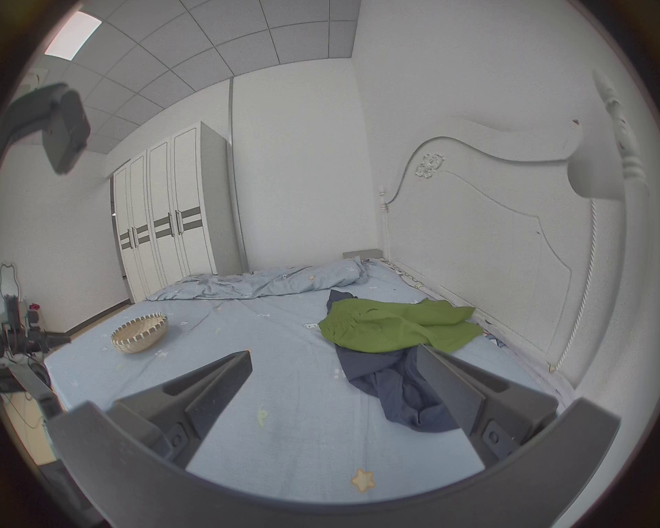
Query: Given the spot at (237, 272) and the spot at (424, 149), return the one farther from the camera.
Result: spot at (237, 272)
Query: Given the spot at (387, 202) and the spot at (350, 369), return the one closer to the camera.
Result: spot at (350, 369)
Query: Depth check: is the spot at (336, 175) in front of the spot at (410, 342) from the camera's point of view?
Result: No.
